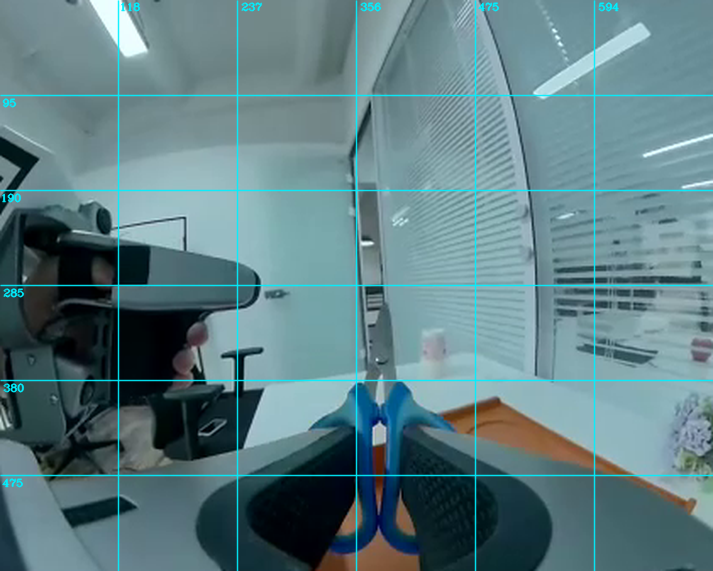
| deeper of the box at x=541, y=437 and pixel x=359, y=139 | Pixel x=359, y=139. |
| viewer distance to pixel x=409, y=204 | 4 feet. |
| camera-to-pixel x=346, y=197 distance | 8 feet. |
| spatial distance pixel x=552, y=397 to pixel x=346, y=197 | 8 feet. |
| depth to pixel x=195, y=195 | 7 feet. |
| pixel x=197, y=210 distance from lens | 7 feet. |
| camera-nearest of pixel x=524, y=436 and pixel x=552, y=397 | Pixel x=524, y=436. |
